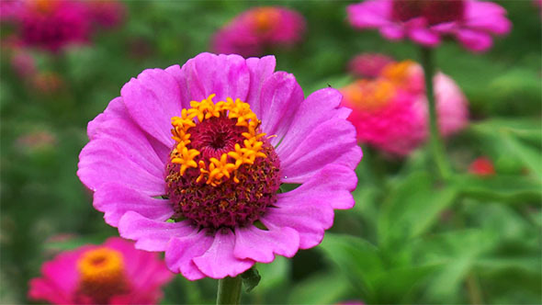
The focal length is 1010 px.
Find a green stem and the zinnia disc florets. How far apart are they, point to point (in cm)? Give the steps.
Green stem: at (433, 118), depth: about 31.8 cm
Zinnia disc florets: at (220, 165), depth: about 21.9 cm
Difference across the image: about 6.3 cm
Depth difference = 31.8 - 21.9 = 9.9 cm
Total distance = sqrt(difference across the image^2 + depth difference^2) = sqrt(6.3^2 + 9.9^2) = 11.7 cm
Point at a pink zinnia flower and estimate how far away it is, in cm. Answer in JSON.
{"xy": [220, 163], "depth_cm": 21.9}
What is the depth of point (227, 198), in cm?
22.0
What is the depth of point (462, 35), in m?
0.312
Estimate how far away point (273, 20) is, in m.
0.447
